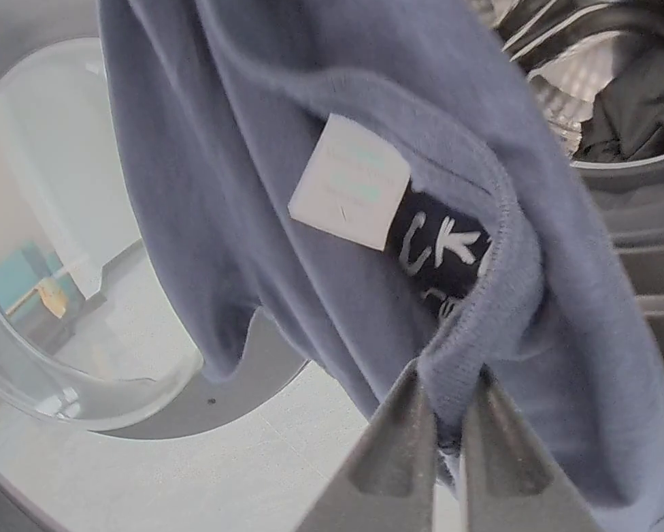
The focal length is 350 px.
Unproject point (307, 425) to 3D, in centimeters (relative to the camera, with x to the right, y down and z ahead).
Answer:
(-5.5, 28.9, 65.4)

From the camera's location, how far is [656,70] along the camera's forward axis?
0.564 ft

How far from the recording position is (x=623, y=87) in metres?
0.21

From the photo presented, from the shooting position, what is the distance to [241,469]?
2.139ft

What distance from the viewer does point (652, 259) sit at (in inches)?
6.65

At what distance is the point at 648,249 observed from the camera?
0.548 feet

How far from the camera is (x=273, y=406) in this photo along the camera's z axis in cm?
73.5

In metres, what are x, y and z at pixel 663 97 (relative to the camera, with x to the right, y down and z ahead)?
(0.249, -0.118, 0.167)

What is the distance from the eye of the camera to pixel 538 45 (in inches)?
13.93

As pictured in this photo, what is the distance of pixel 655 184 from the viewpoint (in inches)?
6.58

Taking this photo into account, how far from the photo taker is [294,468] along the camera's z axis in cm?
59.3

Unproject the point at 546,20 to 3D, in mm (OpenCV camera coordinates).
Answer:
(264, -311, 319)
